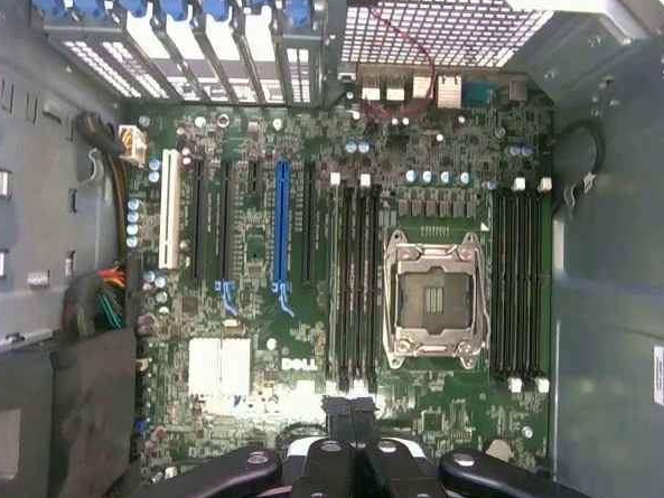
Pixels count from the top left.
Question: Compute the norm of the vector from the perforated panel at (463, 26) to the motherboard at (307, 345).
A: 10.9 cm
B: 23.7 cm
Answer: B

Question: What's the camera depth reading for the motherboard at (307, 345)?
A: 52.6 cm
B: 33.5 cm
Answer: B

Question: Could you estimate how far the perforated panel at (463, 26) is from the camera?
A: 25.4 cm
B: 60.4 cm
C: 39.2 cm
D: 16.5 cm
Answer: A

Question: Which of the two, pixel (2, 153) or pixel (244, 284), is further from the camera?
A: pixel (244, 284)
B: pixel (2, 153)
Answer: A

